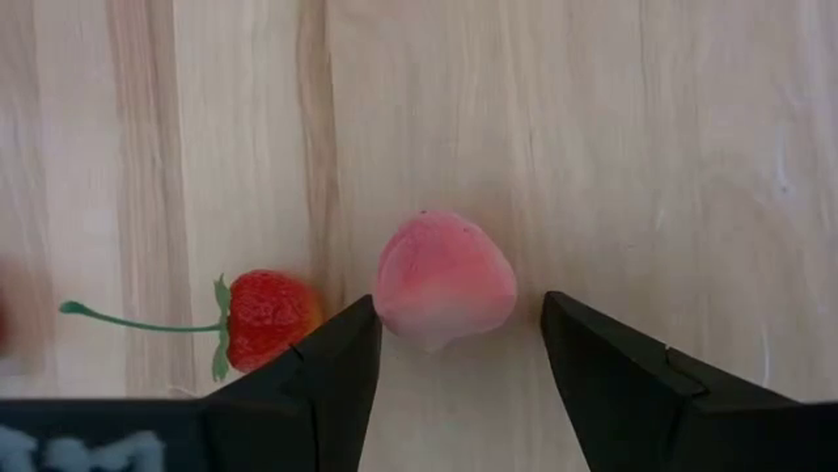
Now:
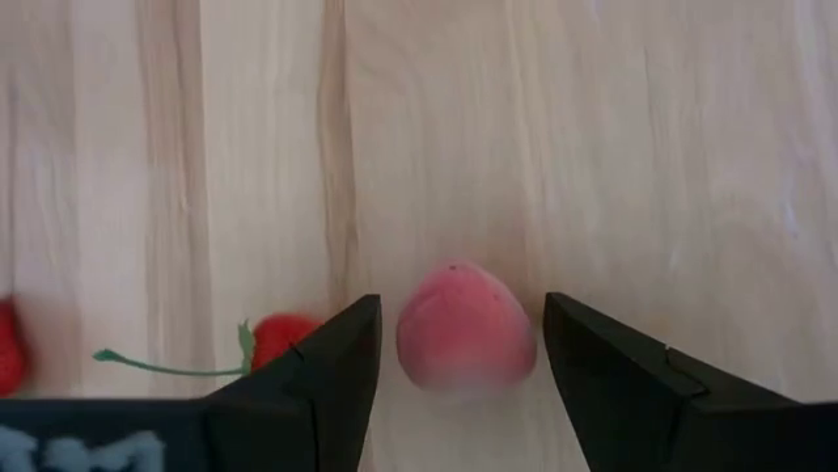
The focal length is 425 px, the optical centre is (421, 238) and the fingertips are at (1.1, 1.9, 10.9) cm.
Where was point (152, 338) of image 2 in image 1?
[126, 296]
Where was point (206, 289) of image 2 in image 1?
[182, 245]
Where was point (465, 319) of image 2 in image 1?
[442, 263]
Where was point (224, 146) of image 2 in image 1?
[198, 96]
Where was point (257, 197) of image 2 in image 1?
[233, 150]
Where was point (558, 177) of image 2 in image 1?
[546, 130]
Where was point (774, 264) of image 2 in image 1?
[762, 220]
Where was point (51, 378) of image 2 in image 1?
[25, 343]
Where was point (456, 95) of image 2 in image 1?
[441, 42]
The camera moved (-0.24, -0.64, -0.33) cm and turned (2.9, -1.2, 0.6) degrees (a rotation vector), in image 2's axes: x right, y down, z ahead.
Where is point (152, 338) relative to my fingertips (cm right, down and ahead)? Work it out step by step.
Match in image 1: (126, 296)
Lens distortion: small, but the parallax is too slight for a reliable depth
Estimated depth ≈ 13.2 cm
Right of the camera ≈ -8.5 cm
Down from the camera ≈ 3.2 cm
From the fingertips = (right, down, depth) - fingertips = (-8.5, 3.2, 13.2) - (1.1, 1.9, 10.9) = (-9.6, 1.3, 2.3) cm
Between the fingers? no
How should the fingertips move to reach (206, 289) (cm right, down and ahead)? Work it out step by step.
Match in image 1: (182, 245)
Lens distortion: small
Without the rotation = (182, 245) rotated by (-2.9, 1.2, -0.6) degrees = (193, 269)
Disparity in y = 269 - 289 = -20 px
Pixels from centre = 269 - 238 = 31 px
Depth = (focal length · move down - pixels from centre · move ahead) / disparity = (425 · (-0.64) - 31 · (-0.33)) / (-20) = (-272 - (-10.23)) / (-20) = -261.77 / (-20) = 13.1 cm
Right of the camera = (x - centre x) · depth / focal length = (206 - 421) · 13.1 / 425 = -6.6 cm
Down from the camera = (y - centre y) · depth / focal length = (289 - 238) · 13.1 / 425 = 1.6 cm
From the fingertips = (right, down, depth) - fingertips = (-6.6, 1.6, 13.1) - (1.1, 1.9, 10.9) = (-7.7, -0.3, 2.2) cm
Between the fingers? no
